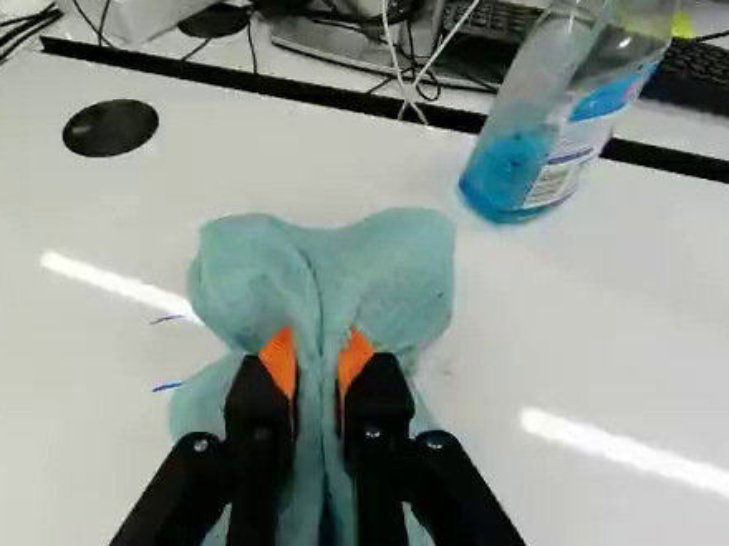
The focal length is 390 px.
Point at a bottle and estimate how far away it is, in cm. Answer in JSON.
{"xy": [598, 43], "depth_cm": 21.4}
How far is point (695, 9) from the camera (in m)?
0.521
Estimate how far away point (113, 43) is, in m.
0.462
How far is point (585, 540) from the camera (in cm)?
19.8
